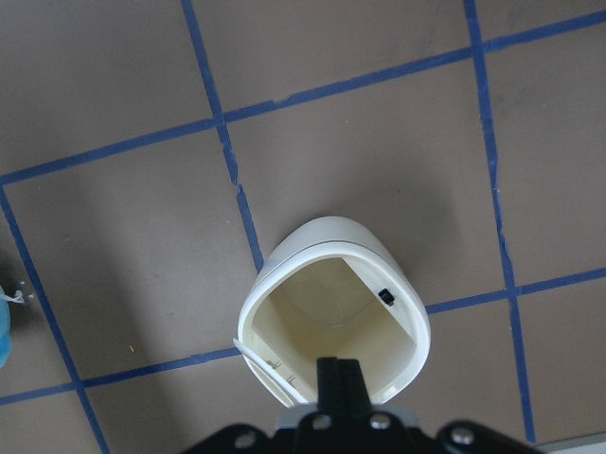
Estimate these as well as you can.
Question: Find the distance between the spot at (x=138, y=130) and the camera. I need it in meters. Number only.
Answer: 0.419

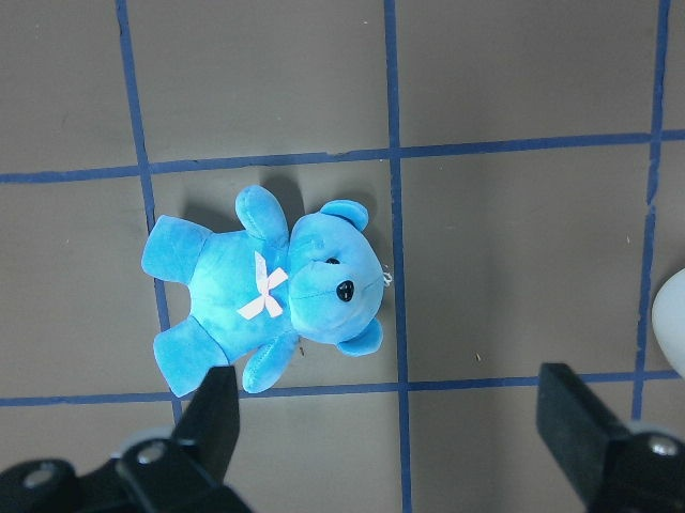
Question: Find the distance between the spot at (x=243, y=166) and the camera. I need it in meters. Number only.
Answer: 0.460

